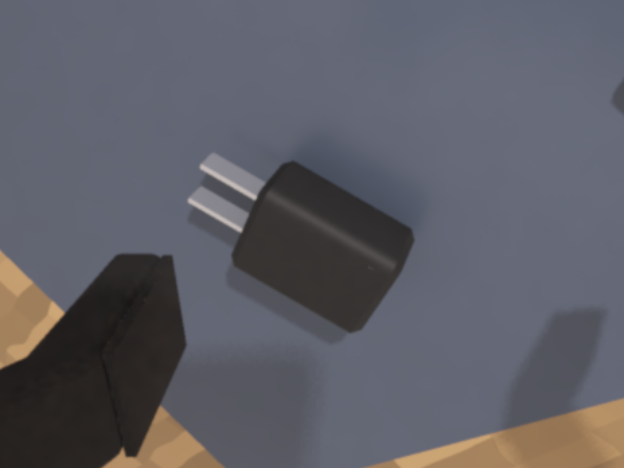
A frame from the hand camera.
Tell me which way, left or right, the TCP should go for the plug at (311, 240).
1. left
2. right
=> 1
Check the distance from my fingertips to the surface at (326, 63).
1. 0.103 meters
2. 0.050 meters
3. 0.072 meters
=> 3
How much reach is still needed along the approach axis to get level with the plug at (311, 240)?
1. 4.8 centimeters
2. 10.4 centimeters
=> 1
